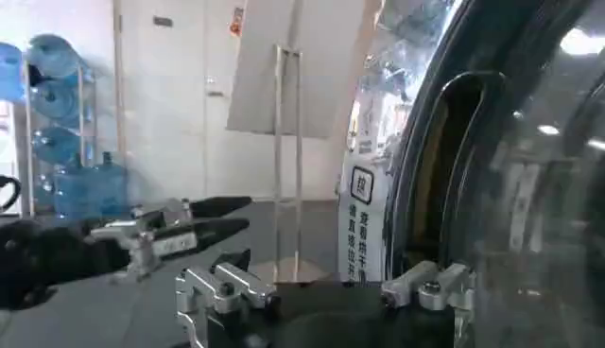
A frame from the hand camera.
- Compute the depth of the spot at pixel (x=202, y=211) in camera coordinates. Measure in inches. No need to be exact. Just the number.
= 13
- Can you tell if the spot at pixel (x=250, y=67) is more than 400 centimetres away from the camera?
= No
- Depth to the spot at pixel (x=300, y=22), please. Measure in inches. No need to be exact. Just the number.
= 68
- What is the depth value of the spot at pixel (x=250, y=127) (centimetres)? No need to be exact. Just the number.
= 165
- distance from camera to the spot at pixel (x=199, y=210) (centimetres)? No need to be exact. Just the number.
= 33
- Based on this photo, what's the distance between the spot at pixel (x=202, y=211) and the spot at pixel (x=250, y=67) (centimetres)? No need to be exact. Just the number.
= 140
